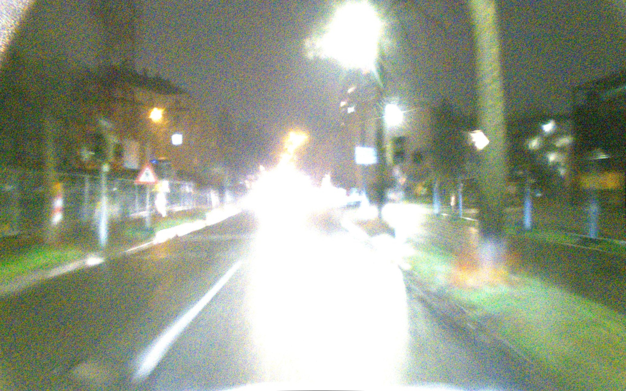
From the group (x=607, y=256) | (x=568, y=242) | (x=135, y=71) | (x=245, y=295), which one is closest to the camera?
(x=245, y=295)

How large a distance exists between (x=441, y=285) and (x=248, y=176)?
63.6m

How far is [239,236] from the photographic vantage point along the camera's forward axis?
56.4 feet

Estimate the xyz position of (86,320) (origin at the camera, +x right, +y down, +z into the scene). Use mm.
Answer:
(-2836, 1496, 6443)

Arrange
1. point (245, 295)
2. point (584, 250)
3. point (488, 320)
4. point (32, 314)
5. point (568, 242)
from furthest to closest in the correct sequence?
point (568, 242) → point (584, 250) → point (245, 295) → point (32, 314) → point (488, 320)

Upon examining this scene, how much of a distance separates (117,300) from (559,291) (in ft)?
20.0

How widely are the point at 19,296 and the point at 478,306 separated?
6660mm

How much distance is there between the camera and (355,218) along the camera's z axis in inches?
953

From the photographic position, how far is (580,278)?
8.09 metres

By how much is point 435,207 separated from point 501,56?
18481 millimetres

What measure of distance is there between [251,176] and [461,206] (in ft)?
166

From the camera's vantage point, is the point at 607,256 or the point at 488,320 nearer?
the point at 488,320

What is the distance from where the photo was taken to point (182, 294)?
777 cm

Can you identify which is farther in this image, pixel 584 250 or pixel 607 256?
pixel 584 250

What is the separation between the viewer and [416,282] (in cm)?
881

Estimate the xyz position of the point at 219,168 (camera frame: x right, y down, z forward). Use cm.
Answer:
(-695, -158, 3724)

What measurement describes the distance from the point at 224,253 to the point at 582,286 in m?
8.03

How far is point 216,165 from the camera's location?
3728 centimetres

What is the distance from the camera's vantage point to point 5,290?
851 centimetres

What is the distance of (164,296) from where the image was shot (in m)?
7.64

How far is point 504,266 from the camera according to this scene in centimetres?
767

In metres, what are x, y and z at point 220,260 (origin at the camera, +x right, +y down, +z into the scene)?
(-2.13, 1.42, 11.48)

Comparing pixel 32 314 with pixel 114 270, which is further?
pixel 114 270
